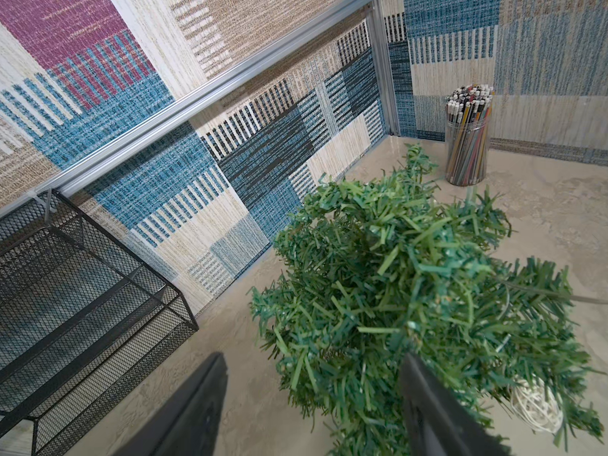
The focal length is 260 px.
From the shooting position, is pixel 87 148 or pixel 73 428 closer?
pixel 87 148

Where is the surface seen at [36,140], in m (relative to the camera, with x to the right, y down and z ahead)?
(-0.400, -0.123, 0.396)

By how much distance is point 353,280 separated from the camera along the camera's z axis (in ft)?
0.50

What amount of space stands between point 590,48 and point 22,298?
108.2cm

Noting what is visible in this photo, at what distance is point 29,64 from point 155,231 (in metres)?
0.30

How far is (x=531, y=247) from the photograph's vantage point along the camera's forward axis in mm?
436

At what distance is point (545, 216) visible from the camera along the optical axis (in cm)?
46.0

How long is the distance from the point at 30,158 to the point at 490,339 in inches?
23.55

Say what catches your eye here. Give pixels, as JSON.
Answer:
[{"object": "string lights", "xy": [537, 406]}]

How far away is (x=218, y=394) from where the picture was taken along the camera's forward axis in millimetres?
86

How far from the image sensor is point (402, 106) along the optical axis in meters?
0.83

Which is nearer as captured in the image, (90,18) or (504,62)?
(90,18)

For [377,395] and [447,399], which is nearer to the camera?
[447,399]

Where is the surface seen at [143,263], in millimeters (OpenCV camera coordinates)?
(-310, 64, 511)

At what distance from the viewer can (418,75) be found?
71.8cm

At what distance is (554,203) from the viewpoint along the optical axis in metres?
0.47

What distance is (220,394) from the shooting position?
0.09 metres

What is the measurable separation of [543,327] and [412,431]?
127 millimetres
